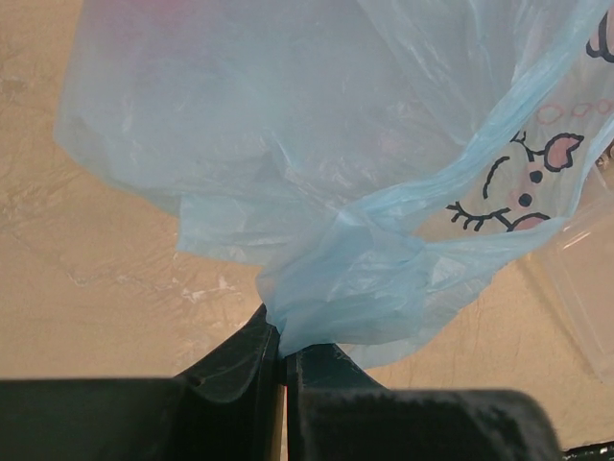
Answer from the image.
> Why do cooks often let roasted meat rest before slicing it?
Resting helps the meat hold on to more of its juices when it is cut.
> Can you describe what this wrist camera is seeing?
Dark gripper fingers at the bottom of the view are holding a thin, light-blue, see-through plastic bag above a light-brown surface. Part of a cartoon animal drawing shows on the right, and a clear, pale plastic object sits near the right edge.
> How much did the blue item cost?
Can't tell from the photo.
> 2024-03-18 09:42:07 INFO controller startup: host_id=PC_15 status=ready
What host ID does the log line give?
PC_15
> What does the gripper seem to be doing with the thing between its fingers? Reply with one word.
Lifting
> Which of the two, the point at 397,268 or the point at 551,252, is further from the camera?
The point at 551,252.
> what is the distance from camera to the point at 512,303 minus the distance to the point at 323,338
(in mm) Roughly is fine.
200 mm.
